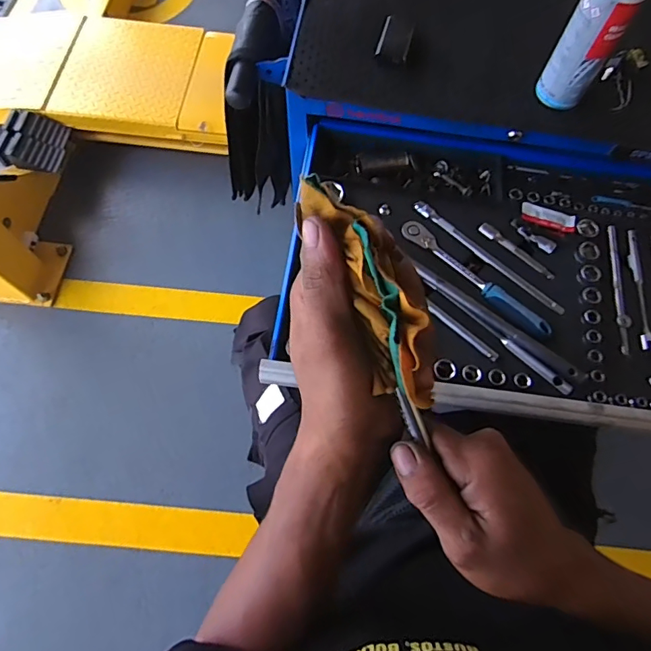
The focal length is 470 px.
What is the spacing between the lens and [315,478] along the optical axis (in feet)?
1.004

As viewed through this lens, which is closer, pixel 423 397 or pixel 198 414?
pixel 423 397

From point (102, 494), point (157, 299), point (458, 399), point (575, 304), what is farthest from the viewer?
point (157, 299)

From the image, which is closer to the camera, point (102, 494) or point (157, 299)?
point (102, 494)

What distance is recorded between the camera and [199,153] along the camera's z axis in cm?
164.3

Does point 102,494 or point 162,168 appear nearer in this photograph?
point 102,494

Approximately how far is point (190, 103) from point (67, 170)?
48.3 centimetres

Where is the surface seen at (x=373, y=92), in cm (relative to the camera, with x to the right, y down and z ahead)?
(7.1, -33.7, 65.4)

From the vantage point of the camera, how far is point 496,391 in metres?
0.550

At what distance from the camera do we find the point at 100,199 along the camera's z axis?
173.6 centimetres

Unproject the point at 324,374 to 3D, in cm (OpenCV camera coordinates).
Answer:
(0.0, 2.5, 25.8)

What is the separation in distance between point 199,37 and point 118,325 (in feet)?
3.688

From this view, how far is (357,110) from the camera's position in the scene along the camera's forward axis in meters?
0.664

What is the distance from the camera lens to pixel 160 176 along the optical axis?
166.0 centimetres

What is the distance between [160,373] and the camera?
149.2cm

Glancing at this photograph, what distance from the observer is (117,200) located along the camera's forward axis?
5.445 ft

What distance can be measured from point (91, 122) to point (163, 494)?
122.6 centimetres

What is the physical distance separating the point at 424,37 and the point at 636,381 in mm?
563

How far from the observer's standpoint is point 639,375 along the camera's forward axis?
0.607 metres

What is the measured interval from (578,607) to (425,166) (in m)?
0.605

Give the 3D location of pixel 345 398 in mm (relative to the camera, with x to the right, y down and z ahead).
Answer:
(12, 39, 264)

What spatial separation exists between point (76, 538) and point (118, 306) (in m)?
0.662

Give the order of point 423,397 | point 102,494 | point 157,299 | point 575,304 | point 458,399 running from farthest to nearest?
1. point 157,299
2. point 102,494
3. point 575,304
4. point 458,399
5. point 423,397
